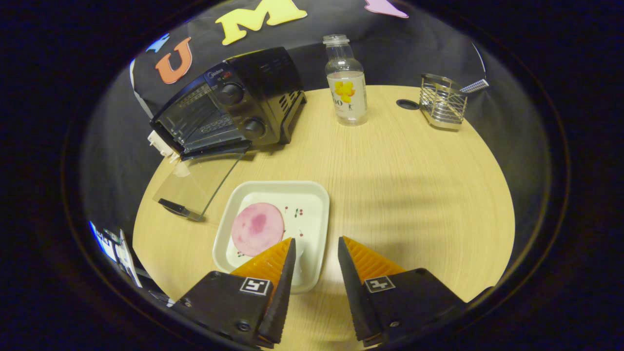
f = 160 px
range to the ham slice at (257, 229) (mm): 180
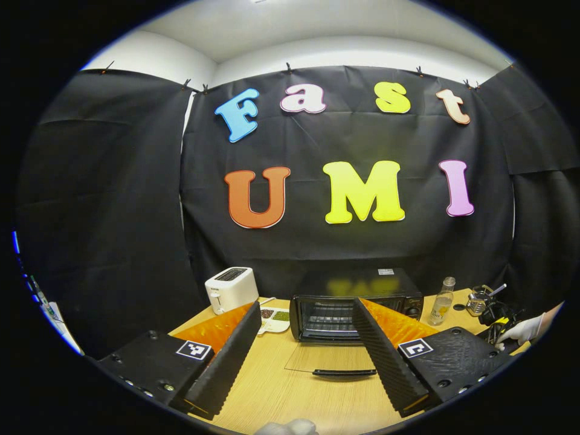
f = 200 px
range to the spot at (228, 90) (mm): 842
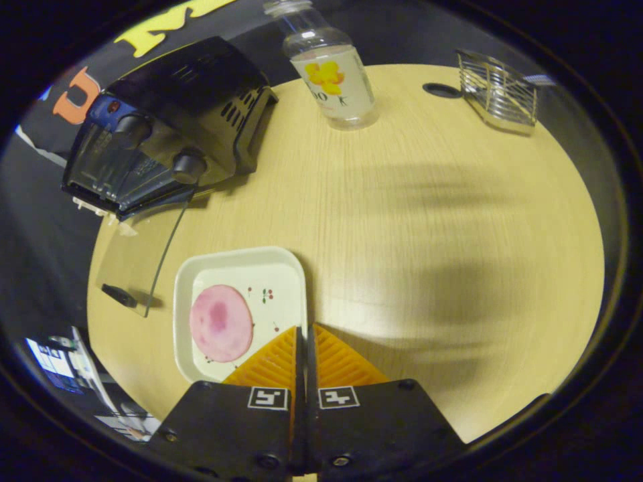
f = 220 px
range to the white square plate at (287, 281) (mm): 163
